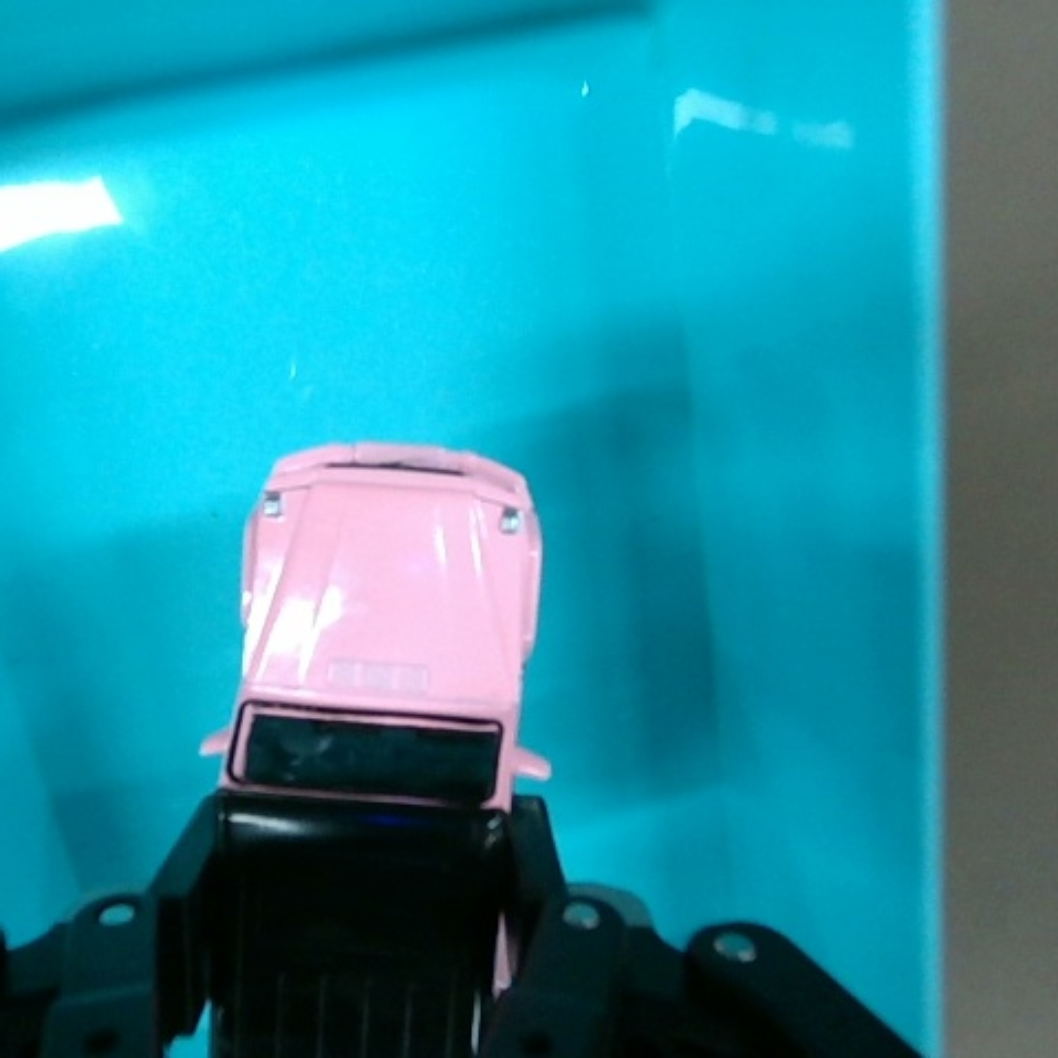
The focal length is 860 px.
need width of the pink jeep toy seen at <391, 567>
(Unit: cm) approximately 4.7 cm
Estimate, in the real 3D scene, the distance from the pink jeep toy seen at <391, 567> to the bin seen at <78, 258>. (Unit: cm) approximately 15.1 cm
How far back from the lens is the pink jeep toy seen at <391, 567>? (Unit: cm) approximately 13.7 cm
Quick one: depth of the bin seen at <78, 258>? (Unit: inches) approximately 9.0 in
